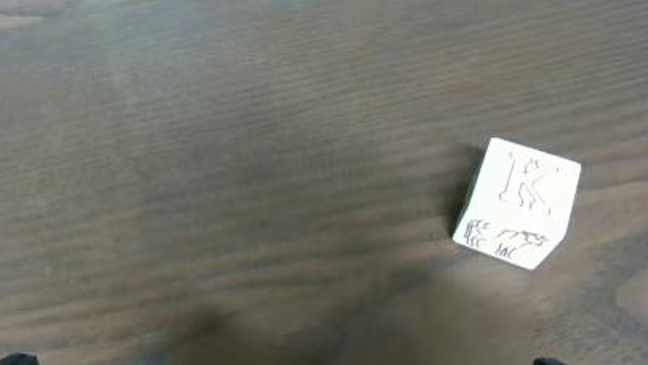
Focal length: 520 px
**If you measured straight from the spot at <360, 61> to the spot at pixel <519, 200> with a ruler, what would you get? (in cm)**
It's about 10.6 cm.

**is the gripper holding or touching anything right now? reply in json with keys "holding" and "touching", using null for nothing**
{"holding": null, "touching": null}

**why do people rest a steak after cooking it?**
resting lets the juices settle back into the meat so fewer run out when you cut it.

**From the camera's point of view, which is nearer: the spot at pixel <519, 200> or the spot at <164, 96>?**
the spot at pixel <519, 200>

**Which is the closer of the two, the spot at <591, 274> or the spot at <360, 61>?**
Closer: the spot at <591, 274>

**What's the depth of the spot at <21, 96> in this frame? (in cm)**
It's roughly 23.7 cm from the lens.

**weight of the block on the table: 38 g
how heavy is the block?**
the block weighs 38 g.

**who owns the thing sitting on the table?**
i can't tell who owns it from a photo.

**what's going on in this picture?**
a small white block with a letter k and some line drawings on it sits toward the right of a dark wood-grain surface, with dark tips just peeking in at the bottom edge.

